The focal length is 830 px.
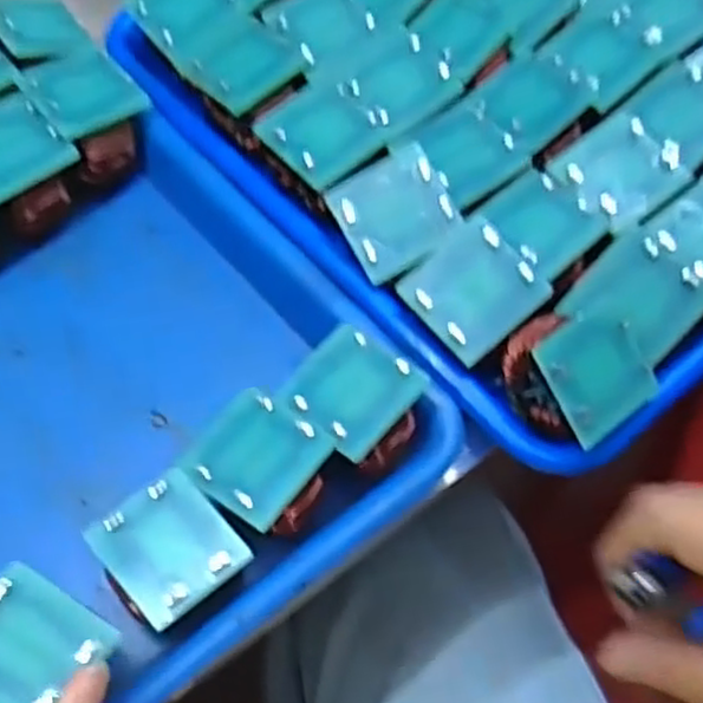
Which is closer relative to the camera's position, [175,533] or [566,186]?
[175,533]

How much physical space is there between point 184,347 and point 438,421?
0.409 feet

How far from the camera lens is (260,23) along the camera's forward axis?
43.4cm

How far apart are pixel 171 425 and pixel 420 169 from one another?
156 mm

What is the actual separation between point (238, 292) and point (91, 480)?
0.113 m

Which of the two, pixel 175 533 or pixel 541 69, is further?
pixel 541 69

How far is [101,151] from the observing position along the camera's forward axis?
1.347ft

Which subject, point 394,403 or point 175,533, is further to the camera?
point 394,403

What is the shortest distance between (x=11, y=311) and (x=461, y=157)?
0.728 feet

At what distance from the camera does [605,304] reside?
353 millimetres

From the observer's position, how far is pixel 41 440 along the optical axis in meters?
0.360

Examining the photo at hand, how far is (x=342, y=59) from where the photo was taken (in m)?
0.421

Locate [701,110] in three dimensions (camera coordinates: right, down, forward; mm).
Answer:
(157, -106, 421)

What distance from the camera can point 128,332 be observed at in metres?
0.392

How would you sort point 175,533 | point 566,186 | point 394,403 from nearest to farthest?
point 175,533
point 394,403
point 566,186

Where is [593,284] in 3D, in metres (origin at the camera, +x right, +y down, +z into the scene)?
(0.098, -0.025, 0.363)

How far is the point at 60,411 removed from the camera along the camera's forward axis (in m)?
0.368

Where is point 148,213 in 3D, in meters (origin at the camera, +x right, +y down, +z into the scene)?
(-0.104, -0.067, 0.425)

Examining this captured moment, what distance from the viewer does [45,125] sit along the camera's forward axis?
38.8cm

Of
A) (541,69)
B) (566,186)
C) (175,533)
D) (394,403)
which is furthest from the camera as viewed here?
(541,69)

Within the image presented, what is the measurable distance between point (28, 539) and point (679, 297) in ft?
0.945

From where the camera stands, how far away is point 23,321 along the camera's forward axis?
39.0 cm

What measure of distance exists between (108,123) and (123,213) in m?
0.044
